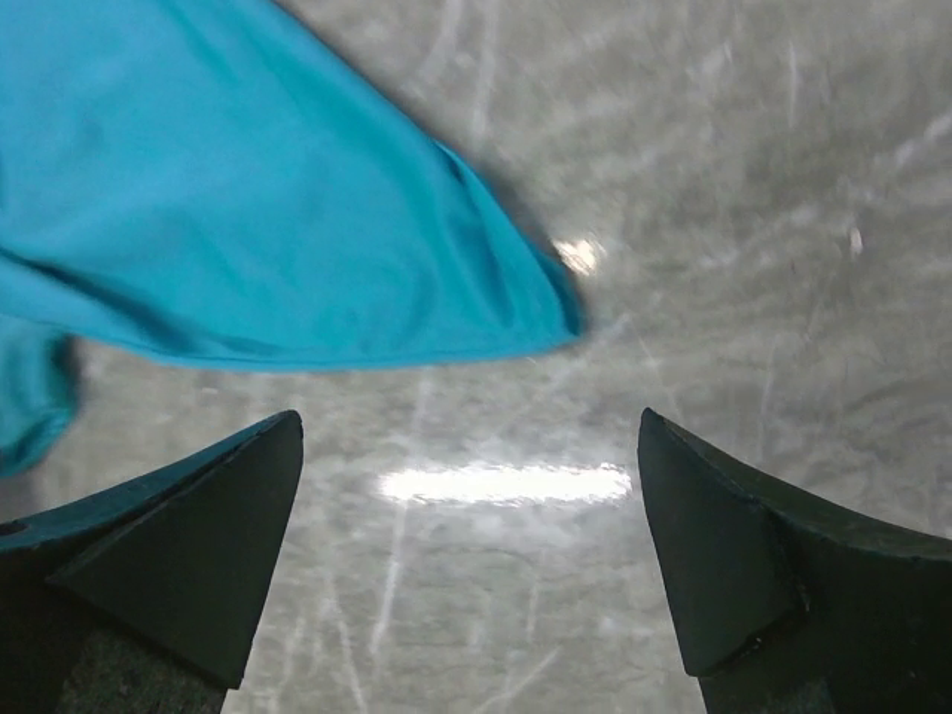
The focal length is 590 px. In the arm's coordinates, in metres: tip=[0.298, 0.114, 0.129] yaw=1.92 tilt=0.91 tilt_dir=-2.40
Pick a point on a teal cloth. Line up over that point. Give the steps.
Teal cloth: pixel (219, 201)
Going straight down, the gripper lands at: (592, 384)
Error right in the picture ≈ -0.203 m
Error up in the picture ≈ 0.091 m
Picture right, in the arm's axes = (cos(yaw), sin(yaw)) = (cos(1.92), sin(1.92)) = (-0.342, 0.940)
Picture up, in the arm's axes = (-sin(yaw), cos(yaw)) = (-0.940, -0.342)
Move = error right * picture right + error up * picture up = -0.203 * (-0.342, 0.940) + 0.091 * (-0.940, -0.342) = (-0.016, -0.222) m
Target = tip + move = (0.298, 0.114) + (-0.016, -0.222) = (0.282, -0.108) m
Length of the move = sqrt((-0.016)^2 + (-0.222)^2) = 0.223 m
Lined up before moving (within 0.02 m)? 0.223 >= 0.02, so no
